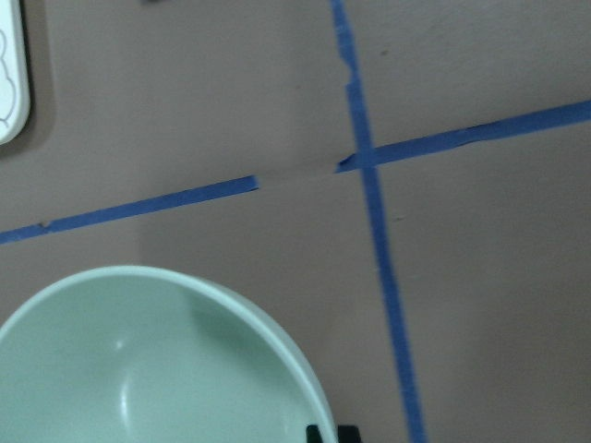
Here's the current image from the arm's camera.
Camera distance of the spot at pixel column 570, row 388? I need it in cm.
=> 21.2 cm
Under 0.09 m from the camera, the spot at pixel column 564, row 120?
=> no
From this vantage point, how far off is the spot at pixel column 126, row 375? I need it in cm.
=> 20.3 cm
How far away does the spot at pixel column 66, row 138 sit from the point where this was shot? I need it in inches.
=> 13.2 in
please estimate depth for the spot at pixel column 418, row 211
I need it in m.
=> 0.238 m
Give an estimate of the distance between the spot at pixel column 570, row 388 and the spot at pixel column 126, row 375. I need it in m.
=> 0.218 m
